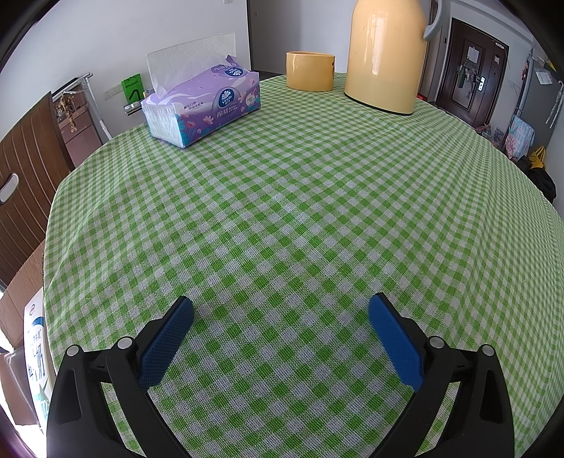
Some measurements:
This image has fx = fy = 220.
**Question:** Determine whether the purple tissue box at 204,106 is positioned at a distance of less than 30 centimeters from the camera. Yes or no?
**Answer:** yes

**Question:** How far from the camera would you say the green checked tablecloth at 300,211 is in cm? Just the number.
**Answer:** 15.4

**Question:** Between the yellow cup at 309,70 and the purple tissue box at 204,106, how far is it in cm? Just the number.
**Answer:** 21.5

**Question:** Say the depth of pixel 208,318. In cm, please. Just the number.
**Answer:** 11.0

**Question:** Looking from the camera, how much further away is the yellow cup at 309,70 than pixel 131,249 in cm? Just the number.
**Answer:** 14.9

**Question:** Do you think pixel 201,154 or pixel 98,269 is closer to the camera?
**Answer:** pixel 98,269

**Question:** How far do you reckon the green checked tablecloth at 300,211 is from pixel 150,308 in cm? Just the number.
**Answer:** 12.1

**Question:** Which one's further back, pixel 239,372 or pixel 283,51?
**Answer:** pixel 283,51

